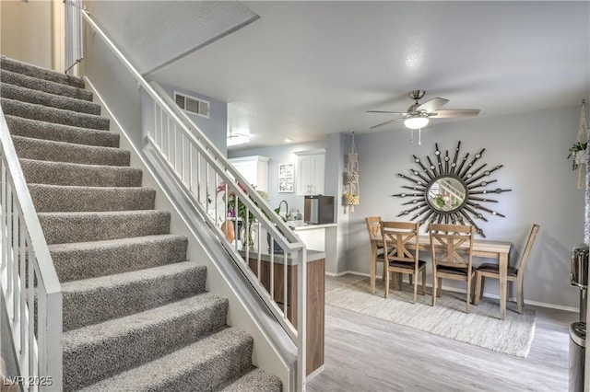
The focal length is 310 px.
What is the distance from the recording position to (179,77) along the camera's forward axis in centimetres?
308

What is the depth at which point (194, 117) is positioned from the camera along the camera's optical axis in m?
3.52

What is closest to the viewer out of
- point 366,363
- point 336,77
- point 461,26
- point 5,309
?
point 5,309

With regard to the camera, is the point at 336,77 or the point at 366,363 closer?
the point at 366,363

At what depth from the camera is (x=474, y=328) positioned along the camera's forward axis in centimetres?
315

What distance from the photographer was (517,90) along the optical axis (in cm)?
324

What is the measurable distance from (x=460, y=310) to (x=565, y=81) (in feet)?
8.61

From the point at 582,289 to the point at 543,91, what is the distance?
2.62 meters

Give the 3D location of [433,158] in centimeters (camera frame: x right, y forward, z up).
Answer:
(212, 476, 57)

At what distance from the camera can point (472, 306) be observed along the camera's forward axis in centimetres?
379

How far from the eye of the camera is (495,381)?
2.26m

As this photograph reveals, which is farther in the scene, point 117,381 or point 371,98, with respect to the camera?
point 371,98

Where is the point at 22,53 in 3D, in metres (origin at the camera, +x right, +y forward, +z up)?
(-3.84, 4.40, 2.01)

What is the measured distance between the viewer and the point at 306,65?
2719 mm

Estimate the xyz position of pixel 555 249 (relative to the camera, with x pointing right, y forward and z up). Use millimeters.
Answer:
(3223, 3857, -667)

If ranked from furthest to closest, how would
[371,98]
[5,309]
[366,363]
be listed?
[371,98] → [366,363] → [5,309]

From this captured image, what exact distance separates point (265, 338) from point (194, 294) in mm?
585

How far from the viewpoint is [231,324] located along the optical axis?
2.03 metres

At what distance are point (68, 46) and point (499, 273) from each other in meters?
5.81

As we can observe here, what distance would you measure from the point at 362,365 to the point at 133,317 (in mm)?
1746

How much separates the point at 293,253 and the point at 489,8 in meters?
1.88

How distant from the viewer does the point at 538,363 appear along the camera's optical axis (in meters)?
2.53

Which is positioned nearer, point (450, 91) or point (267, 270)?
point (267, 270)
